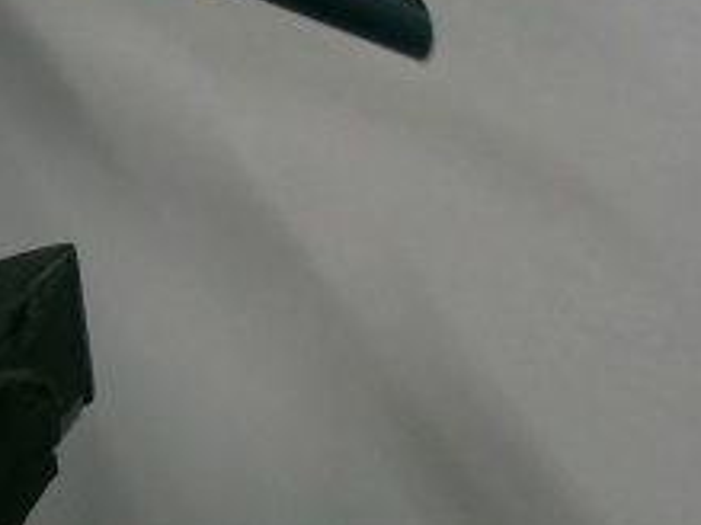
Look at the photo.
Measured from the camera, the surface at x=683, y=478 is 0.156 m away.
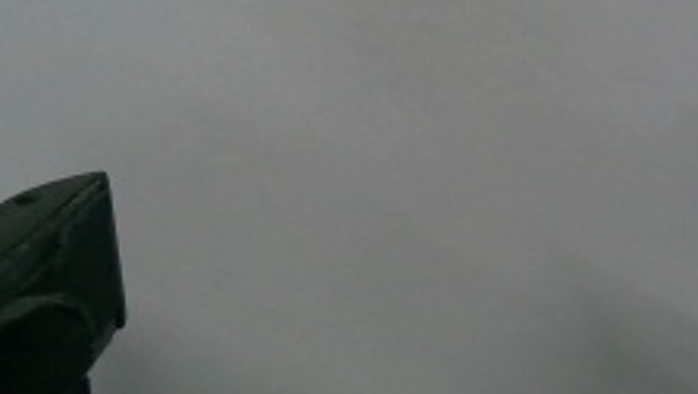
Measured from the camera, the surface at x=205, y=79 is 0.149 m away.
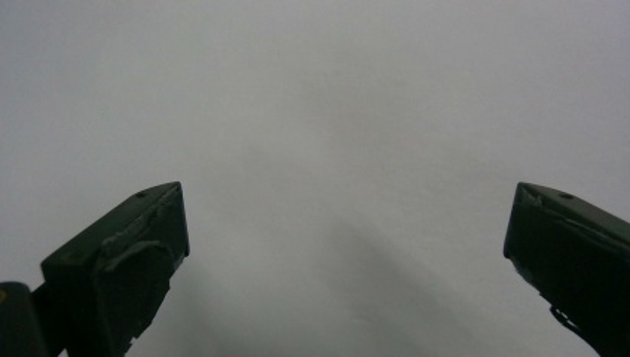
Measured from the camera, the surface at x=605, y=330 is 0.063 m away.
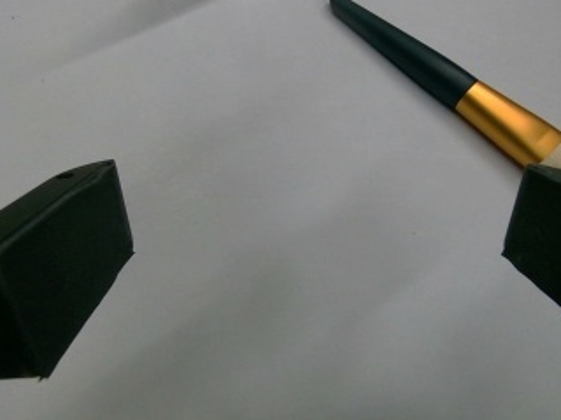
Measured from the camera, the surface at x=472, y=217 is 0.166 m away.
